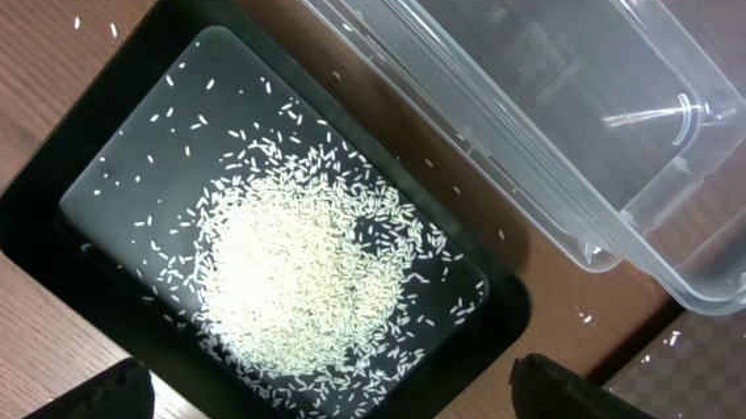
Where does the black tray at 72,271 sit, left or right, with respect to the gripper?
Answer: Left.
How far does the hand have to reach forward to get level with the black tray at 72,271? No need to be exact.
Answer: 6 in.
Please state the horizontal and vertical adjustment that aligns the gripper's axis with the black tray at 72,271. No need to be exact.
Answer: 6 in to the left, 3 in down.
